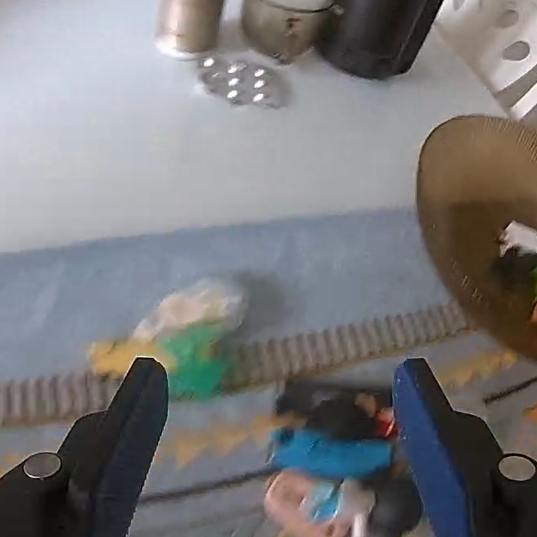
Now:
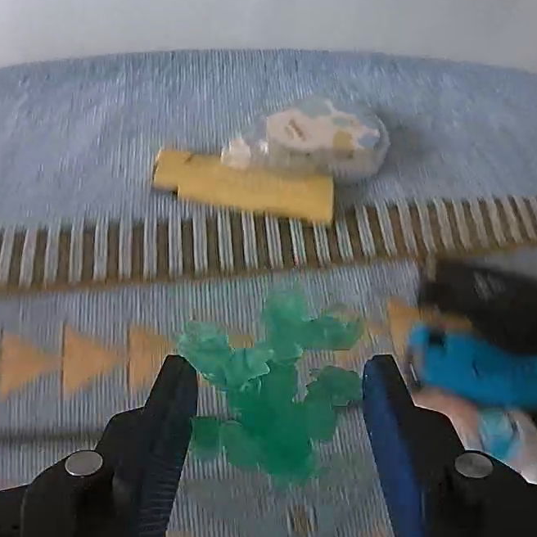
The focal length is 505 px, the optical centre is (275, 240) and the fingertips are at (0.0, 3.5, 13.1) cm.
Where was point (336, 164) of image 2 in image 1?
[208, 328]
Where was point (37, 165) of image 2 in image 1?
[11, 332]
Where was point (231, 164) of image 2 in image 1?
[139, 342]
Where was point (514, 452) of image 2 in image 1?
[335, 510]
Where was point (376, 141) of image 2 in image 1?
[238, 305]
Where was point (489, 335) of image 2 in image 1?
[324, 430]
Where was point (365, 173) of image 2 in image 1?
[231, 329]
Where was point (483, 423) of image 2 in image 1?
[315, 492]
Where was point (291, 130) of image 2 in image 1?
[177, 311]
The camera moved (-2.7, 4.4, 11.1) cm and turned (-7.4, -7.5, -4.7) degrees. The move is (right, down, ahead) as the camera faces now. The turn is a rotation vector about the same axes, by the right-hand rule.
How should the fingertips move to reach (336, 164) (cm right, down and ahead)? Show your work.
Match in image 1: (208, 328)
Lens distortion: small
Corrected for the turn = (208, 328) rotated by (7.4, 7.5, 4.7) degrees = (271, 258)
Shift in y = 258 - 164 = 94 px
Pixels from centre = 258 - 240 = 18 px
Depth = (focal length × move down - pixels from centre × move ahead) / shift = (505 × 4.4 - 18 × 11.1) / 94 = (2222 - 199.8) / 94 = 2022.2 / 94 = 21.5 cm
Right of the camera = (x - centre x) × depth / focal length = (336 - 275) × 21.5 / 505 = 2.6 cm
Down from the camera = (y - centre y) × depth / focal length = (164 - 240) × 21.5 / 505 = -3.2 cm
From the fingertips = (right, down, depth) - fingertips = (2.6, -3.2, 21.5) - (0.0, 3.5, 13.1) = (2.6, -6.7, 8.4) cm
Is that point where the fingertips would close? no
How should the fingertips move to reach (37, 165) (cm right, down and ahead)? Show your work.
Match in image 1: (11, 332)
Lens distortion: too large to triangulate
Depth ≈ 21.1 cm
Right of the camera ≈ -10.9 cm
Down from the camera ≈ -3.4 cm
From the fingertips = (right, down, depth) - fingertips = (-10.9, -3.4, 21.1) - (0.0, 3.5, 13.1) = (-10.9, -6.9, 8.0) cm
Is that point where the fingertips would close? no
